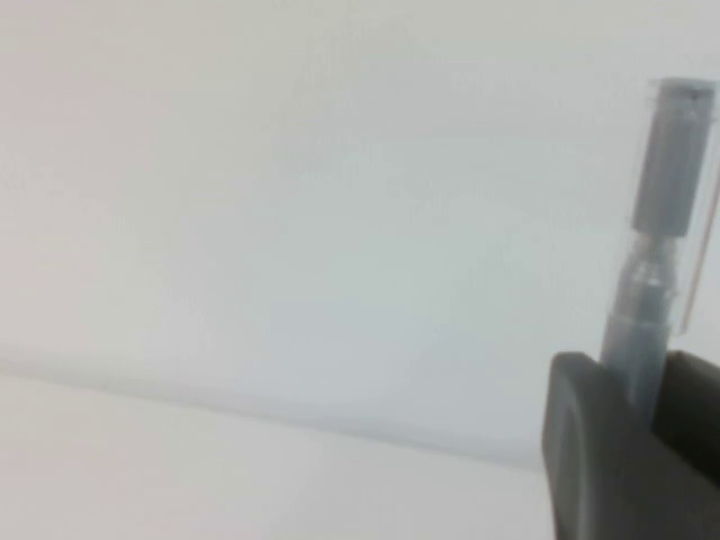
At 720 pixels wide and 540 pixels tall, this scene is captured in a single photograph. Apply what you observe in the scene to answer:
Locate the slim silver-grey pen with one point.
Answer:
(664, 203)

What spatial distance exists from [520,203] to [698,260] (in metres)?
0.113

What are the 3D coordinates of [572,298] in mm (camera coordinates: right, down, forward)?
(150, 14, 462)

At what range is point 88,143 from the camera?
558 millimetres

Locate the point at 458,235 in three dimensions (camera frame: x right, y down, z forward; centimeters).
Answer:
(7.5, -2.9, 47.4)

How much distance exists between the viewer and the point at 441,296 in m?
0.495

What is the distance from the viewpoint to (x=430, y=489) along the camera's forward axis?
482 mm

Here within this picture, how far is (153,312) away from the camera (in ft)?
1.961

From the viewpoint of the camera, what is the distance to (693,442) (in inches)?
3.05

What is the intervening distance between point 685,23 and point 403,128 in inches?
6.92

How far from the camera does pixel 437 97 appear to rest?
44.6 centimetres

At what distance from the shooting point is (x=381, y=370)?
0.535 m

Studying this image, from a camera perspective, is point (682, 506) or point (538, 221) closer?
point (682, 506)

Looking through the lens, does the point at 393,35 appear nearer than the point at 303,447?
Yes

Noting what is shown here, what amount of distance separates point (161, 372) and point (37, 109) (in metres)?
0.247

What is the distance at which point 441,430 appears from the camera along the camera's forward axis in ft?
1.751

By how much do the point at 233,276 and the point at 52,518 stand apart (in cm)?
21.9
